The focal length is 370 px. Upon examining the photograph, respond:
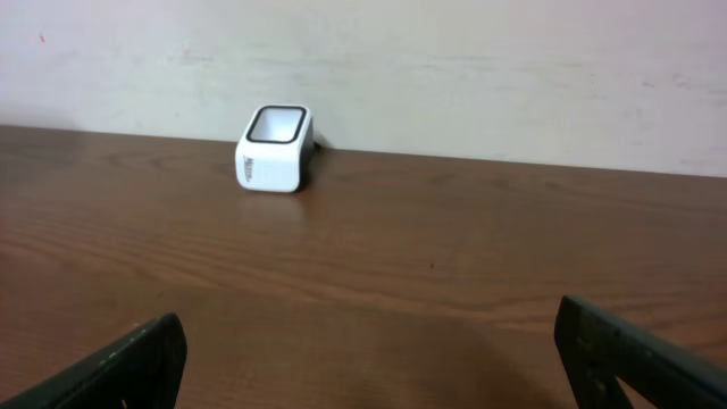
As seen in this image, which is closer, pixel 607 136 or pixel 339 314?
pixel 339 314

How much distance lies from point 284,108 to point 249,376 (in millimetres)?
370

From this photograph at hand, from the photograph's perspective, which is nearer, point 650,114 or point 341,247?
point 341,247

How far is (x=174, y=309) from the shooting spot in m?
0.320

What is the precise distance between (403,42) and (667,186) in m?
0.425

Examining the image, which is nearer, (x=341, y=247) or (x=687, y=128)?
(x=341, y=247)

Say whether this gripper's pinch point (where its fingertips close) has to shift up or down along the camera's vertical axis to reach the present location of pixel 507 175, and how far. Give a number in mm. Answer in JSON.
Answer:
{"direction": "up", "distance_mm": 75}

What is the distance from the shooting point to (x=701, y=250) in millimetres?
392

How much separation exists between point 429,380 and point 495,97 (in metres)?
0.420

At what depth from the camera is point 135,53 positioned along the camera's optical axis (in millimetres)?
602

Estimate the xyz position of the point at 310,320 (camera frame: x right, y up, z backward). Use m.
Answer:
(-0.042, -0.100, -0.311)

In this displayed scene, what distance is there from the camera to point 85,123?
689mm

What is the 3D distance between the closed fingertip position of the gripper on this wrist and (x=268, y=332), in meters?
0.230

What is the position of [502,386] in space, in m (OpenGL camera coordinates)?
(0.101, -0.131, -0.260)

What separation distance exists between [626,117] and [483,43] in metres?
0.233

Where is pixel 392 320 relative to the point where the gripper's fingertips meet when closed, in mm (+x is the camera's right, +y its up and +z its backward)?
(27, -65, -217)

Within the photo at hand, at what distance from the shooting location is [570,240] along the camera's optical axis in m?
0.409

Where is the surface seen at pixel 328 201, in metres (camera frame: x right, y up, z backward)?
(-0.041, 0.002, -0.481)

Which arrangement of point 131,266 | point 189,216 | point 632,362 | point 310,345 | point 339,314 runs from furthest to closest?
point 189,216, point 131,266, point 339,314, point 310,345, point 632,362

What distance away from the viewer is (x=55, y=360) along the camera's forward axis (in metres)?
0.276

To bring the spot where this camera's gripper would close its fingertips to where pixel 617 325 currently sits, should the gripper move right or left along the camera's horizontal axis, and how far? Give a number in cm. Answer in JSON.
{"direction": "right", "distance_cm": 5.3}

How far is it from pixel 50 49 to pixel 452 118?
689 millimetres

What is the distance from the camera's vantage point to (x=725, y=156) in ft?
1.723

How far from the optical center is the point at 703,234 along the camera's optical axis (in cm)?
41.7

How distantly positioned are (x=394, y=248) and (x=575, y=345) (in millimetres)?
310

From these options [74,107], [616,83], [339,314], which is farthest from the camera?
[74,107]

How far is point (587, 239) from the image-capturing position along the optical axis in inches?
16.16
